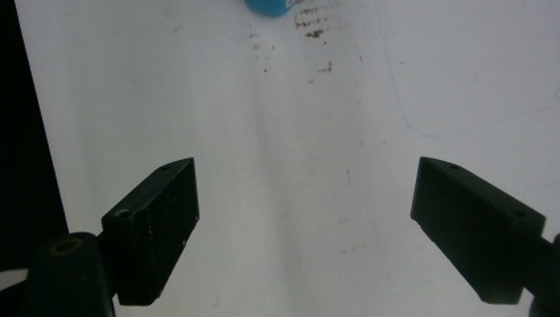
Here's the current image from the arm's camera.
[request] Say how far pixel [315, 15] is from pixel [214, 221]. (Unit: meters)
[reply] 0.201
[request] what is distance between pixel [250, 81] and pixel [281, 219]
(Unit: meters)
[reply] 0.123
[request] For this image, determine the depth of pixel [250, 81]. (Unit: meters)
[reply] 0.248
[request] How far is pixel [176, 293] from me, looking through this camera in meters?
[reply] 0.237
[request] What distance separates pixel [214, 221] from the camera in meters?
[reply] 0.242
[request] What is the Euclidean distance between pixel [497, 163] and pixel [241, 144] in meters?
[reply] 0.241
